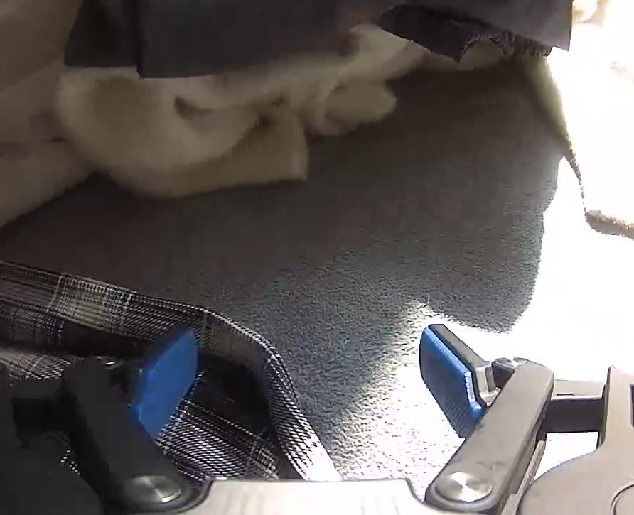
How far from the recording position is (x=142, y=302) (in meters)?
0.198

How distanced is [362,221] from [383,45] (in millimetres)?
105

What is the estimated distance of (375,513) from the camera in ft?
0.187

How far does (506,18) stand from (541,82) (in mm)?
71

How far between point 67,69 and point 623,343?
0.276 m

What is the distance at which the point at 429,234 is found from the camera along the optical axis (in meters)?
0.239

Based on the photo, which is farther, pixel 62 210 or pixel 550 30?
pixel 550 30

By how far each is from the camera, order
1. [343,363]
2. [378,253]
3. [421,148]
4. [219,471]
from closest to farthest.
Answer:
1. [219,471]
2. [343,363]
3. [378,253]
4. [421,148]

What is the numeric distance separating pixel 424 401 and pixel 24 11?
27.2 centimetres

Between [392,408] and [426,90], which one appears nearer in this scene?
[392,408]

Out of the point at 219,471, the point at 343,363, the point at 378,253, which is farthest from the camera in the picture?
the point at 378,253

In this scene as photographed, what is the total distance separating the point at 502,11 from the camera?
0.851 ft

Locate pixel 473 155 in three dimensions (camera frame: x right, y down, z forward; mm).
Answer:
(84, -54, 273)

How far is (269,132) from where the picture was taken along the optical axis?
0.259 meters

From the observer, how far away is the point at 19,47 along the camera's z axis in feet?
0.759

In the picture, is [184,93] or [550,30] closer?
[184,93]

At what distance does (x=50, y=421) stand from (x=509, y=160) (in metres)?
0.256

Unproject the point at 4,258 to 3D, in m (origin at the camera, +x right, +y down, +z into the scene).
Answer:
(-0.147, 0.003, 0.219)

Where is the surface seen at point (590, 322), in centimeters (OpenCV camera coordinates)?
(12.1, 3.1, 21.2)

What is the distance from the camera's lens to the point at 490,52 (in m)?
0.323

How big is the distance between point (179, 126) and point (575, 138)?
0.224 metres

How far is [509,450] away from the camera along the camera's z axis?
70 mm

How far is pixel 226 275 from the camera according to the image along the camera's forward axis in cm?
22.1
